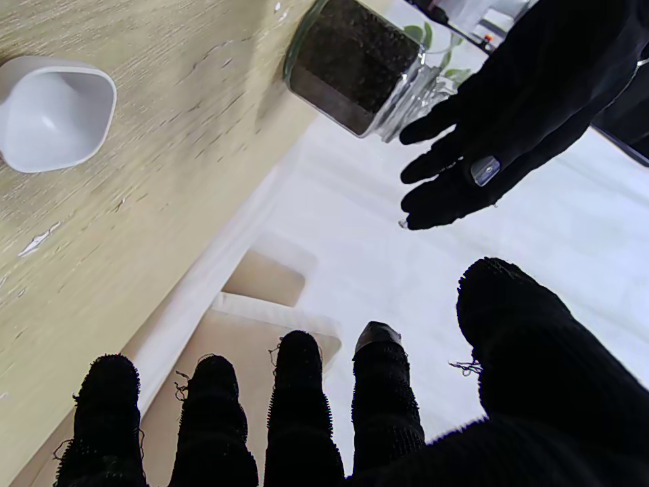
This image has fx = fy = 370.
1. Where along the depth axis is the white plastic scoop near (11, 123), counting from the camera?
12.1 centimeters.
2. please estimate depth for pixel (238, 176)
51.4 centimeters.
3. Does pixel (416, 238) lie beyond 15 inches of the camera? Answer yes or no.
Yes.
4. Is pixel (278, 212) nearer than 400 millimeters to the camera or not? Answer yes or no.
No.
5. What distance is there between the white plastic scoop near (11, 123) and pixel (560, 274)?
92.2 centimeters.
